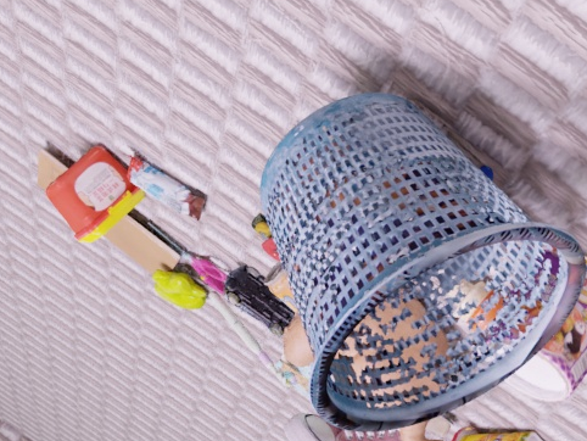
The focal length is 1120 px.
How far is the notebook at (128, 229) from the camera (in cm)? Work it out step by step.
Edge pixels: (37, 162), (175, 266)
Physical span across the view ≈ 21.9 cm
Apparent span = √((175 - 37)² + (266 - 162)²) = 173 px
Depth = focal length · physical span / apparent span = 1120 · 21.9 / 173 = 141.8 cm
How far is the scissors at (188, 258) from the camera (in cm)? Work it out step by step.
Edge pixels: (149, 229), (228, 275)
Physical span across the view ≈ 11.2 cm
Apparent span = √((228 - 149)² + (275 - 229)²) = 91 px
Depth = focal length · physical span / apparent span = 1120 · 11.2 / 91 = 137.8 cm
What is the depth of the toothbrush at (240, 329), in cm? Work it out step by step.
Edge pixels: (209, 298), (307, 392)
Physical span across the view ≈ 16.7 cm
Apparent span = √((307 - 209)² + (392 - 298)²) = 136 px
Depth = focal length · physical span / apparent span = 1120 · 16.7 / 136 = 137.5 cm
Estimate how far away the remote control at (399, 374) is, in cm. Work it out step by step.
Edge pixels: (331, 363), (454, 383)
Physical span across the view ≈ 13.6 cm
Apparent span = √((454 - 331)² + (383 - 363)²) = 125 px
Depth = focal length · physical span / apparent span = 1120 · 13.6 / 125 = 121.9 cm
